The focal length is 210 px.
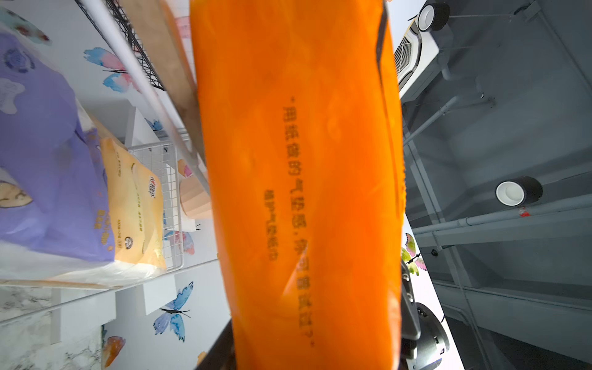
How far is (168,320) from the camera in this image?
583 millimetres

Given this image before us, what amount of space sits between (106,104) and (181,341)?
0.63 m

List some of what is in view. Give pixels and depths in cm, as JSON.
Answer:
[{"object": "bright orange pack", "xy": [298, 176], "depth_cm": 5.3}]

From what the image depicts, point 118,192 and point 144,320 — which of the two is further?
point 144,320

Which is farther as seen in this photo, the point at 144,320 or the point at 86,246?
the point at 144,320

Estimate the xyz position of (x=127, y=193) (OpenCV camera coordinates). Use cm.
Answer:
(-17.5, 0.5, 21.3)

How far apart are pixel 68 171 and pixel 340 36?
20.6cm

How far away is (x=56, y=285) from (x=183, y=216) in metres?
0.38

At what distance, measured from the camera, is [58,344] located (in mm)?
406

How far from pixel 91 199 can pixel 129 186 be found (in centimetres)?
5.7

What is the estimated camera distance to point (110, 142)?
0.708 feet

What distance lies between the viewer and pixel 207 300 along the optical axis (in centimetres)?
60.8

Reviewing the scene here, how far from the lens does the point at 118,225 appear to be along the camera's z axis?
0.605 feet

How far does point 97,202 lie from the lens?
0.554ft

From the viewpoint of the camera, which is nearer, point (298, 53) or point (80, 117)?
point (298, 53)

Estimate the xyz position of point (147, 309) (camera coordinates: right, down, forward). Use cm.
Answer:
(-31.9, 23.8, 43.8)

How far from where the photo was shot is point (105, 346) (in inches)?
21.58

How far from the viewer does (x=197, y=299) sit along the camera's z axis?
60.5 cm
